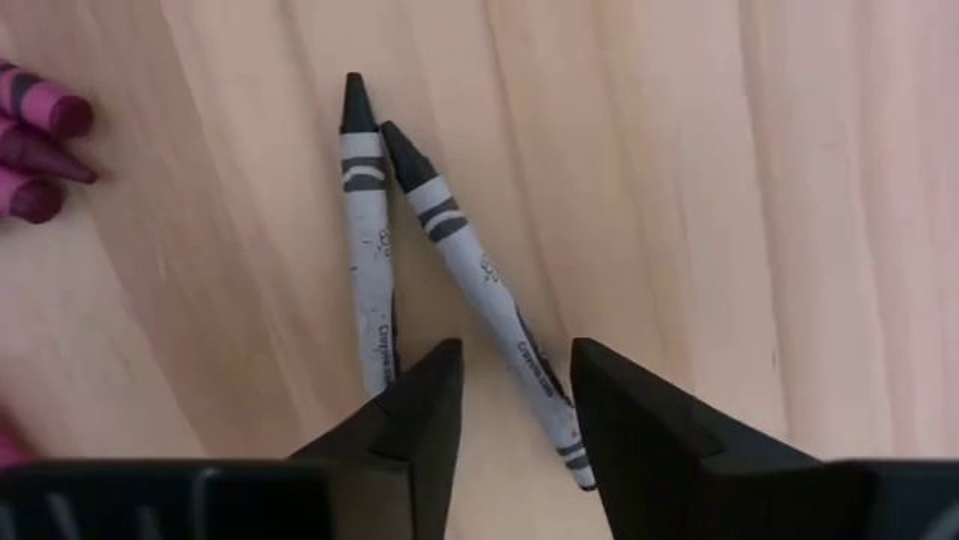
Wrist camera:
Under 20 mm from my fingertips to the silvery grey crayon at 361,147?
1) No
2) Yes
1)
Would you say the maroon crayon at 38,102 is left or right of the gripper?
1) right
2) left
2)
